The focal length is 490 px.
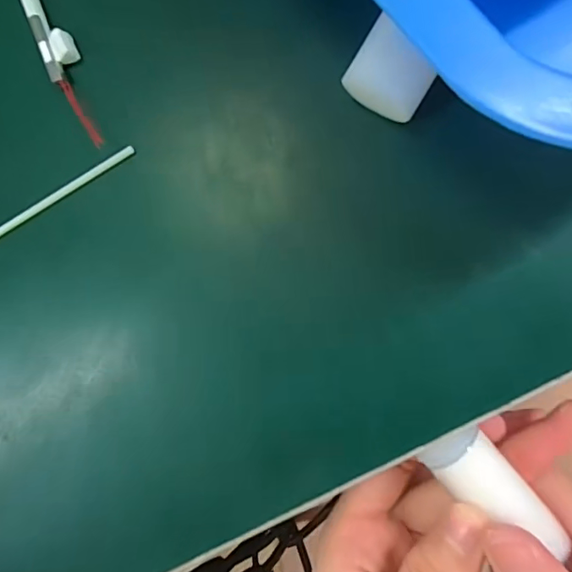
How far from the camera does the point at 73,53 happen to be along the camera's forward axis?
15.4 cm

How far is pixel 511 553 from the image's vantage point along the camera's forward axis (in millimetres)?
135

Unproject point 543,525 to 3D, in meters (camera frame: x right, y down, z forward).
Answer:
(0.077, 0.071, 0.148)

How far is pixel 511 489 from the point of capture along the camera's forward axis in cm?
15.0

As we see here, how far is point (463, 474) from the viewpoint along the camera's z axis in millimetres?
149

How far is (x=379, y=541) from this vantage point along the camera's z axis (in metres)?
0.17

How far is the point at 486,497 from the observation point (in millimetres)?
147

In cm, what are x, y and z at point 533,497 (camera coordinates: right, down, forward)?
(7.5, 6.4, 15.1)

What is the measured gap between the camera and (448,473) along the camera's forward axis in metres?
0.15

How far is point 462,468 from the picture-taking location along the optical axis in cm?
14.9

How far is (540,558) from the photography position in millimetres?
134
